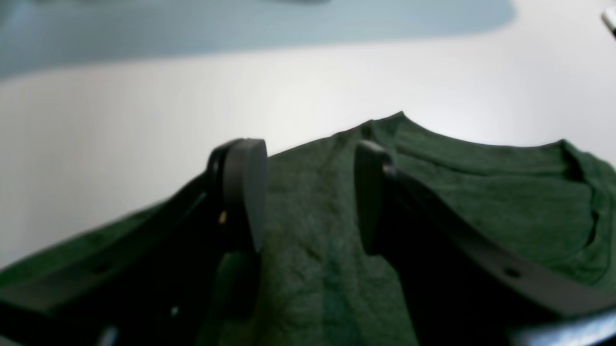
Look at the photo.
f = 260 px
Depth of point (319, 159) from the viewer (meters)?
0.203 meters
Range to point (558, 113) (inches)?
10.2 inches
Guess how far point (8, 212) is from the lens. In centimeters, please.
15.5 centimeters
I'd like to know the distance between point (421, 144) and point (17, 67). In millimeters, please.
327 millimeters
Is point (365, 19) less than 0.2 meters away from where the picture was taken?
No
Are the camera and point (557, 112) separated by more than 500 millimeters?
No
